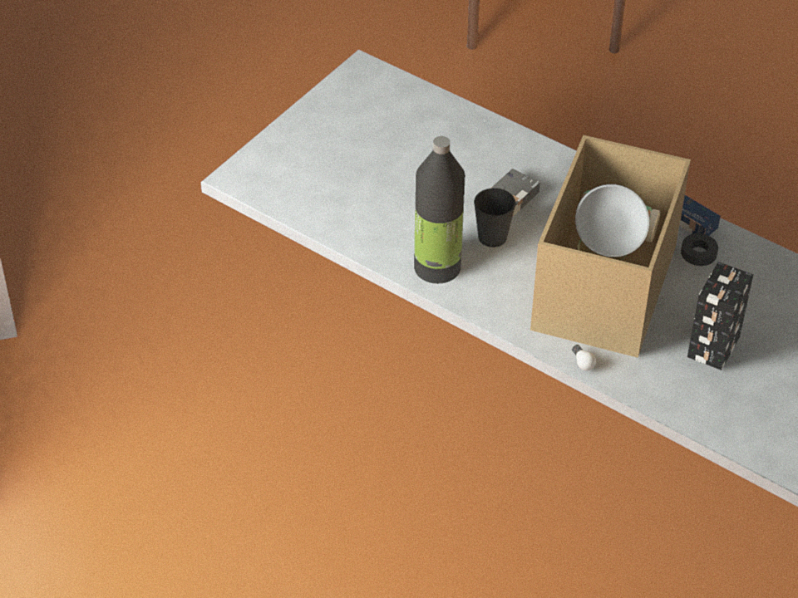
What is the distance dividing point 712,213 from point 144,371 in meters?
1.339

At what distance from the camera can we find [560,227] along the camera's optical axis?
3.211 m

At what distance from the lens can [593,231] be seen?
10.409ft

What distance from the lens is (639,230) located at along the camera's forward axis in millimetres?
3165

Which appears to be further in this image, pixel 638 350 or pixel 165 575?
pixel 165 575

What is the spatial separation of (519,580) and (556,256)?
826 mm

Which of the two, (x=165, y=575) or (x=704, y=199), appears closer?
(x=165, y=575)

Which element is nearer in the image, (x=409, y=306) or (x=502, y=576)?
(x=502, y=576)

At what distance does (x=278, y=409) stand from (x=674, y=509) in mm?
878

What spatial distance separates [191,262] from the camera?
4.193 meters

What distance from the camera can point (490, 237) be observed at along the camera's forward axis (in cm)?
333.5

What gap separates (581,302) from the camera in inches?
122.73

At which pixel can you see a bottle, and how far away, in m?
(439, 215), 3.163 m

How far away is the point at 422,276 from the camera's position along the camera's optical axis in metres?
3.291

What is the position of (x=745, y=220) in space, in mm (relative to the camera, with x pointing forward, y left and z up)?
(4306, -839, 190)

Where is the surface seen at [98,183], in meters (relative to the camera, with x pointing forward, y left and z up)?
(4.377, 0.740, 0.284)

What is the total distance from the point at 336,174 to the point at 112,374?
2.623 feet

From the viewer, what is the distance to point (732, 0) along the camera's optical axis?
193.42 inches
